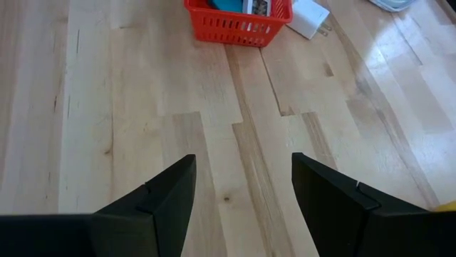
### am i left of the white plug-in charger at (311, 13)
Yep.

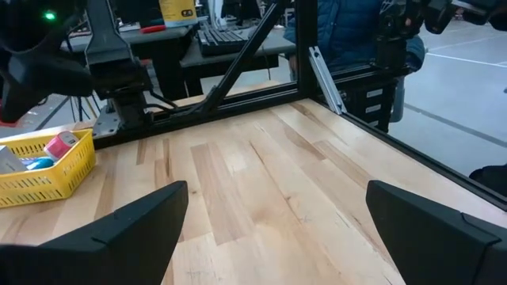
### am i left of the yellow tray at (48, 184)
Nope.

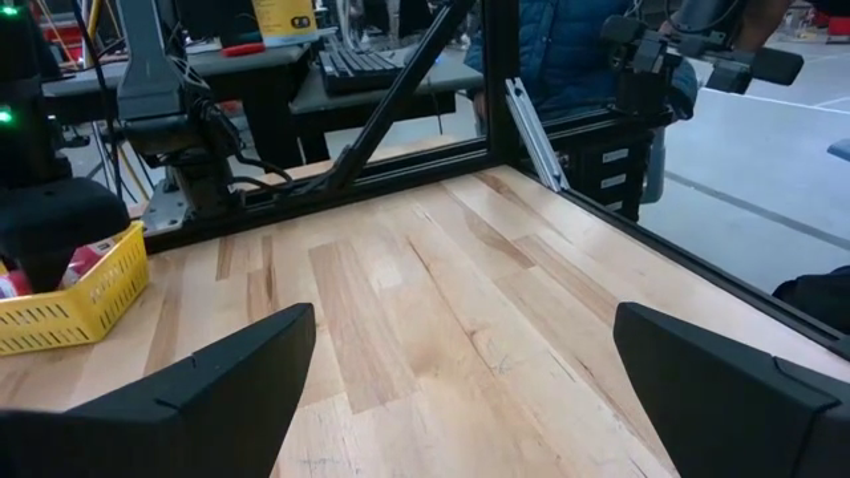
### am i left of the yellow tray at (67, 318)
Nope.

